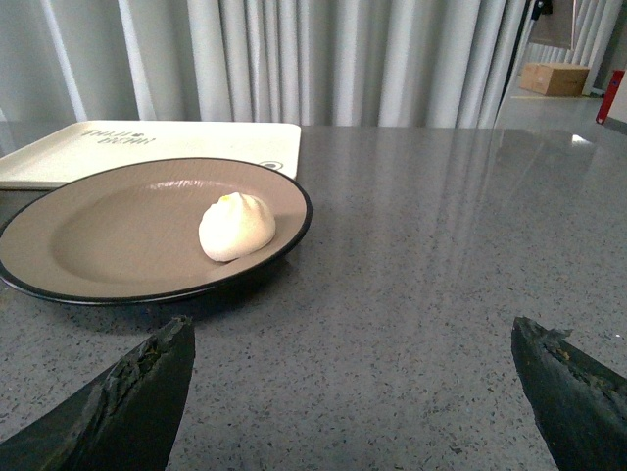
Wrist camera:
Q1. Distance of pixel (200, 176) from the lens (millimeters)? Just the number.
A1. 379

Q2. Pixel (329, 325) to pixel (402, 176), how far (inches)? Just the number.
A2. 11.8

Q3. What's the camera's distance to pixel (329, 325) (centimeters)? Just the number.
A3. 26.4

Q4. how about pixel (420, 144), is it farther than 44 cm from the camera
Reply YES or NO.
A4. YES

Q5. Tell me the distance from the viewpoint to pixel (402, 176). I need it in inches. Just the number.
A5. 20.0

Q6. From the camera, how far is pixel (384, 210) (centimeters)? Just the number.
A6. 42.0

